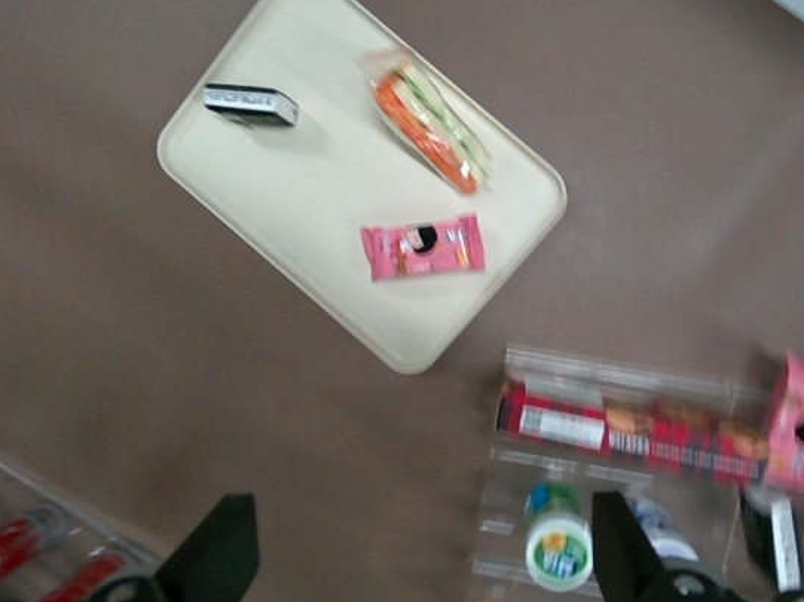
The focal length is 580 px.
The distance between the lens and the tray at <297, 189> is 61.1cm.
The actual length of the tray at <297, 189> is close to 38.9cm.
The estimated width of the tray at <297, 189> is 26.8cm.
